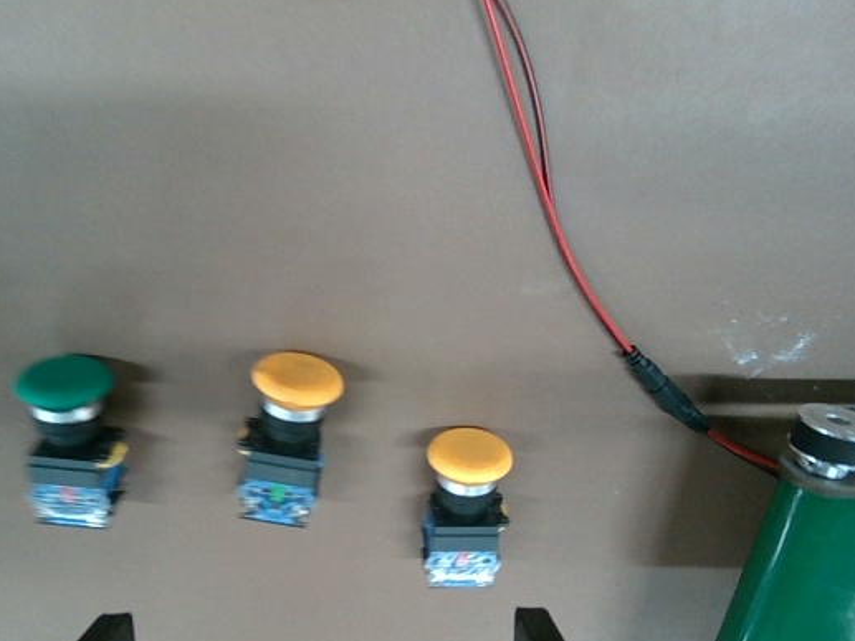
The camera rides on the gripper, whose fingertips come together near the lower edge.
Would the tool's pointing direction hit within 1.2 in of the yellow-capped button located at (300, 382)? Return a boolean.
=> false
Before grasping the green-capped button located at (63, 382), what lateral and vertical alignment move is needed, in inches? Reply in plain English.
=> For the TCP to aim directly at the green-capped button located at (63, 382), the required in-plane correction is 4.8 in to the left and 2.0 in up.
Estimate how much forward motion is left before the fingertips draw level with the green-capped button located at (63, 382). (Unit: inches) Reply in plain English.
=> Looking down the gripper's axis, the fingertips are behind the green-capped button located at (63, 382) by 4.7 in.
how far in front of the tool tip is the yellow-capped button located at (300, 382), along the approach
(Unit: inches) Reply in plain English.
=> For the fingertips to be even with the yellow-capped button located at (300, 382), the arm must advance 4.5 in.
